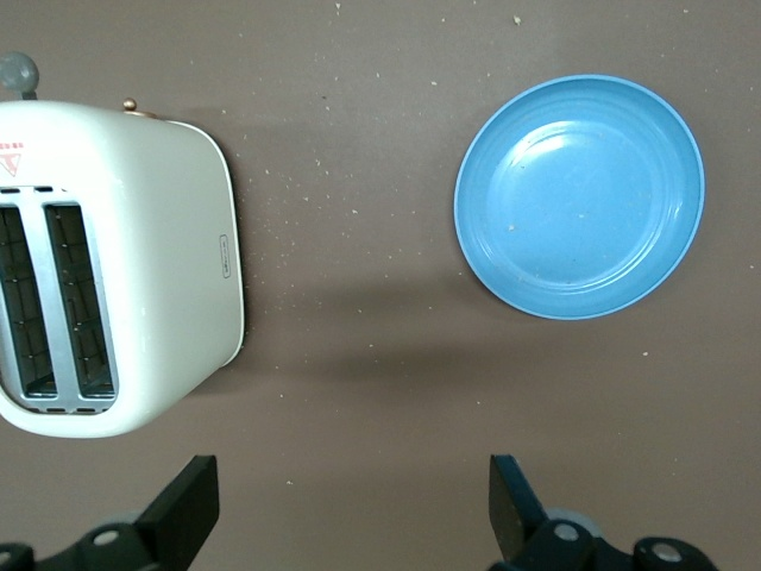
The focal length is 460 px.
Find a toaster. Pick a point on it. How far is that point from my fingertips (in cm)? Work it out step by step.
Where the fingertips would meet: at (355, 464), depth ≈ 16.4 cm
Toaster: at (144, 262), depth ≈ 29.0 cm
Forward = object depth - fingertip depth = 29.0 - 16.4 = 12.6 cm
Right of the fingertips ≈ -14.2 cm
Down from the fingertips ≈ -8.0 cm
Straight-line distance = √(forward² + right² + down²) = √(12.6² + (-14.2)² + (-8.0)²) = 20.6 cm
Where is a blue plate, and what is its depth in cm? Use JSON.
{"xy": [580, 196], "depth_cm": 39.0}
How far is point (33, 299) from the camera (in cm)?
31.6
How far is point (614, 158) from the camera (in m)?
0.380
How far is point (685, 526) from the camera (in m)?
0.456
